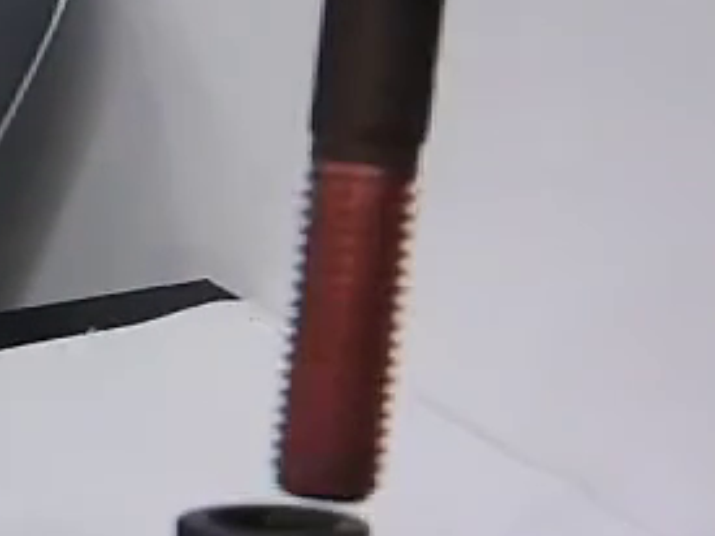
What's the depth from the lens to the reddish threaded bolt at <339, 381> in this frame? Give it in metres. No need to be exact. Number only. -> 0.10
